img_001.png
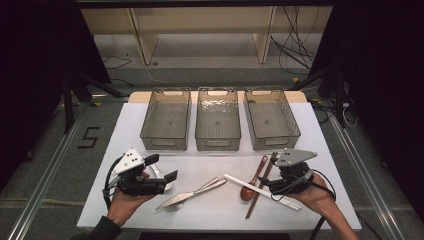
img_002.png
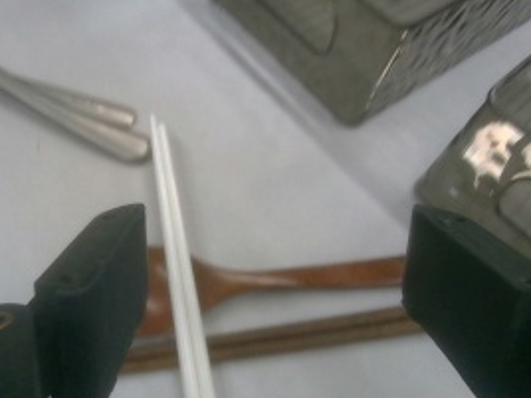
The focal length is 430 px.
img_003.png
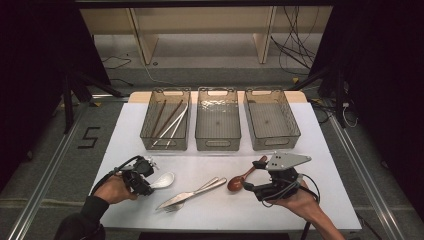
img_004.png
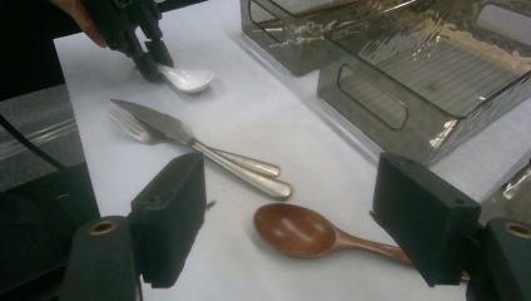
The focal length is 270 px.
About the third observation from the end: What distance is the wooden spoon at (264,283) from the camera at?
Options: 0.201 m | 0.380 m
0.201 m
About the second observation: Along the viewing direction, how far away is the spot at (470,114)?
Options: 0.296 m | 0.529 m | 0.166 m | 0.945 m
0.296 m
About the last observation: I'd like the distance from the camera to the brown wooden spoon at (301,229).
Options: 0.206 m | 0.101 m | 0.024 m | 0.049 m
0.206 m
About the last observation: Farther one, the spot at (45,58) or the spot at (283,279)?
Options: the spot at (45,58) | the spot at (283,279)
the spot at (45,58)
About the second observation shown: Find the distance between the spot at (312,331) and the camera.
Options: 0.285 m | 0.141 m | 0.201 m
0.201 m
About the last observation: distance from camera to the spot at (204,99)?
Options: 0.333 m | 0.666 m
0.333 m
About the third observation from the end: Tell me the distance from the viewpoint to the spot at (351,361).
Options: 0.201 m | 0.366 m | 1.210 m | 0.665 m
0.201 m
